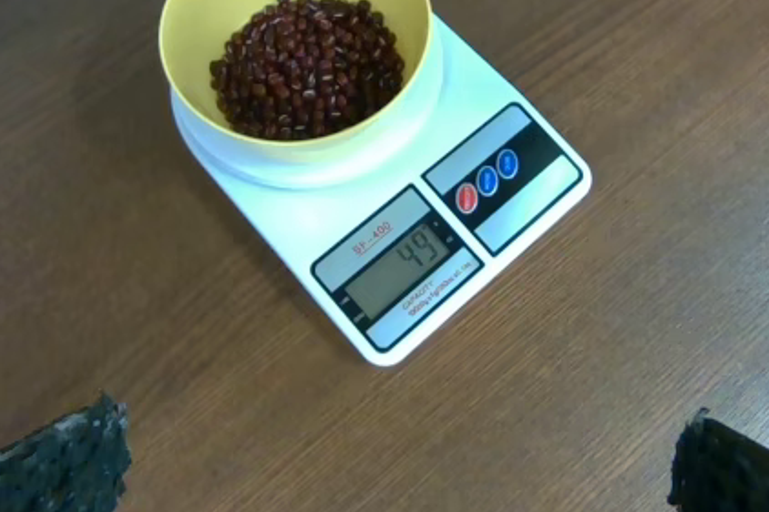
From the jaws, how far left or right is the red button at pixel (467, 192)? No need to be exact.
Probably 3 centimeters to the right.
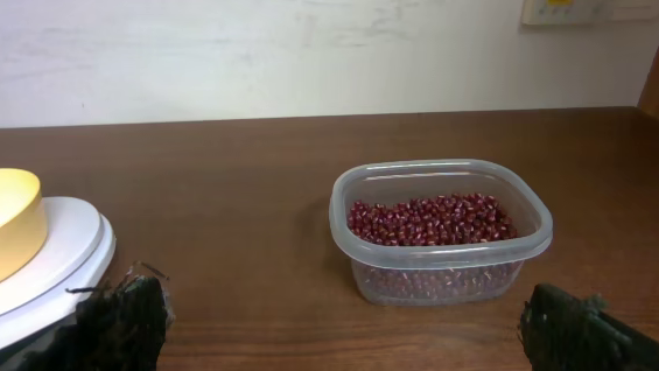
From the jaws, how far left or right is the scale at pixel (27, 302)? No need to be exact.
Probably 23 centimeters to the left.
